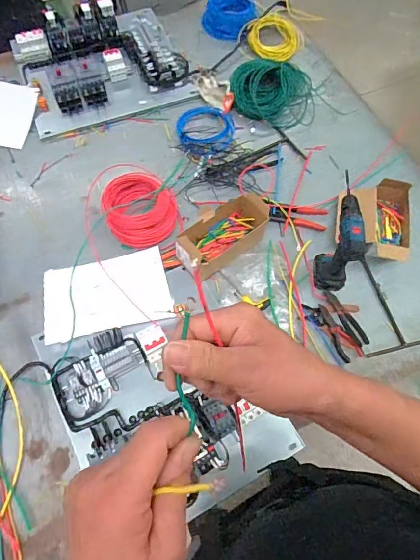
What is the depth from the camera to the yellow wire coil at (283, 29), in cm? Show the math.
Edges: (246, 37), (301, 37)
True size parallel to the image plane ≈ 18.6 cm
Size in the image = 301 − 246 = 55 px
Focal length ≈ 390 px
Depth = focal length × true size ÷ size in the image = 390 × 18.6 ÷ 55 = 131.9 cm
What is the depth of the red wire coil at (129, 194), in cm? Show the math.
Edges: (101, 209), (178, 209)
True size parallel to the image plane ≈ 20.2 cm
Size in the image = 178 − 101 = 77 px
Depth = focal length × true size ÷ size in the image = 390 × 20.2 ÷ 77 = 102.3 cm
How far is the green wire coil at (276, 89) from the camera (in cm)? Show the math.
Edges: (230, 90), (313, 90)
True size parallel to the image plane ≈ 25.7 cm
Size in the image = 313 − 230 = 83 px
Depth = focal length × true size ÷ size in the image = 390 × 25.7 ÷ 83 = 120.8 cm
